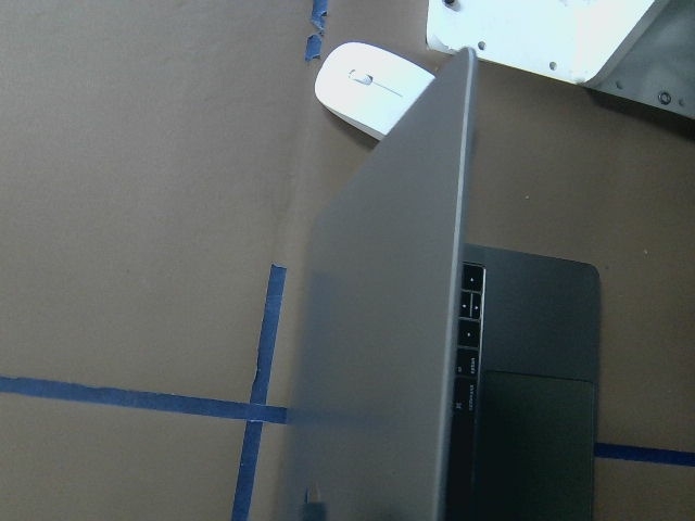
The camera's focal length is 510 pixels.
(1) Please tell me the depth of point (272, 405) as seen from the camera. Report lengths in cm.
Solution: 30.5 cm
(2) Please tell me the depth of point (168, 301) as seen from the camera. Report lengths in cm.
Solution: 30.4 cm
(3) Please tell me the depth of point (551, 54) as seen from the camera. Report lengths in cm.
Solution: 38.3 cm
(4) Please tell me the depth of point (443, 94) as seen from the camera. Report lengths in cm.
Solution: 16.7 cm
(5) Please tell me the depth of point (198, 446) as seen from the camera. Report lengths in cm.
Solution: 29.5 cm
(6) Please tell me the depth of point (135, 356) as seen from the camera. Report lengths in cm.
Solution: 29.5 cm
